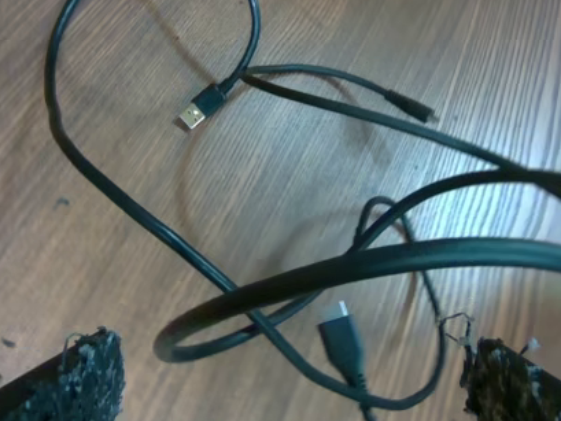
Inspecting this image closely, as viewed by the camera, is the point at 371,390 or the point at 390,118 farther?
the point at 390,118

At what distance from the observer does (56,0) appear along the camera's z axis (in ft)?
0.93

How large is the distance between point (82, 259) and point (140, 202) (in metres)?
0.05

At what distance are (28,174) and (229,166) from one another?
117mm

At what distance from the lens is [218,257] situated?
28.2 cm

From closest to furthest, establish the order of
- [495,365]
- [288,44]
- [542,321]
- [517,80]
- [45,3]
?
[495,365]
[45,3]
[288,44]
[542,321]
[517,80]

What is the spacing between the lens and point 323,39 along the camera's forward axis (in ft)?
1.16

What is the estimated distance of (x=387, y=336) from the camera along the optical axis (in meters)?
0.31

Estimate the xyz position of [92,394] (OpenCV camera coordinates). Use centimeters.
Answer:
(-3.5, 3.4, 8.5)

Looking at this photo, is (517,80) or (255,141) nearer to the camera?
(255,141)

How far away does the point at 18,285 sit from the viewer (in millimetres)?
240

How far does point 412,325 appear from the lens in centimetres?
32.1

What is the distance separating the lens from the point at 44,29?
277 mm

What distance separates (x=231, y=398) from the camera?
0.868 ft

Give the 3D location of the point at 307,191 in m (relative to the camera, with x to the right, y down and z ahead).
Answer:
(0.020, -0.014, 0.316)

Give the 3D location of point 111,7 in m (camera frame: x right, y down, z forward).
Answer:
(-0.111, -0.134, 0.296)

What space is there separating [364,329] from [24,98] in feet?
0.84

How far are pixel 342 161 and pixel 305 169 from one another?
0.03 m

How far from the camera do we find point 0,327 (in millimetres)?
233

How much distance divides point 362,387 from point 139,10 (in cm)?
29.5

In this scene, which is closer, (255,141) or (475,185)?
(255,141)

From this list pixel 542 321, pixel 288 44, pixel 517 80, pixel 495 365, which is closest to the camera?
pixel 495 365
